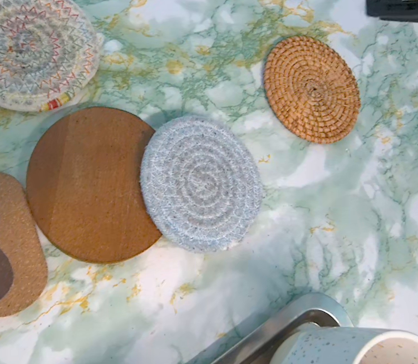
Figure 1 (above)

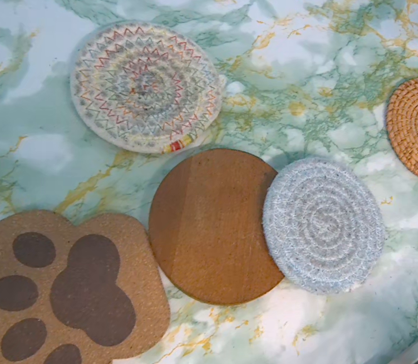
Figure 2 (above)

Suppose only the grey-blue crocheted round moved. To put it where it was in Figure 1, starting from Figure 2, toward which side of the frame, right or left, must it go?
Left.
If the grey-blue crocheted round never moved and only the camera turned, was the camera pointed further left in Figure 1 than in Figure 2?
No.
